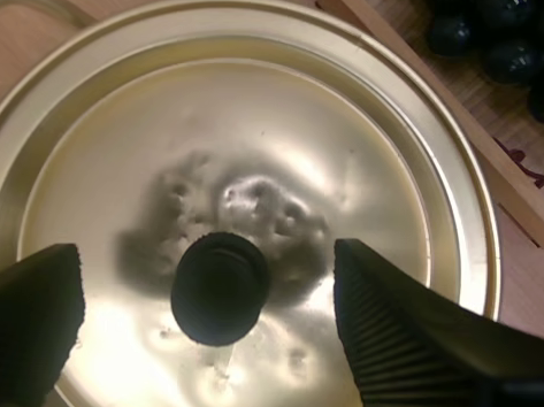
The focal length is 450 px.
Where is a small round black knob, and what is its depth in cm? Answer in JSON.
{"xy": [219, 286], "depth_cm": 11.2}
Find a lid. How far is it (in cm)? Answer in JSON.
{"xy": [229, 133], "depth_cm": 14.0}
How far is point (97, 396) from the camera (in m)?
0.141
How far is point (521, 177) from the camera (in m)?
0.191
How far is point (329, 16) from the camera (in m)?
0.138
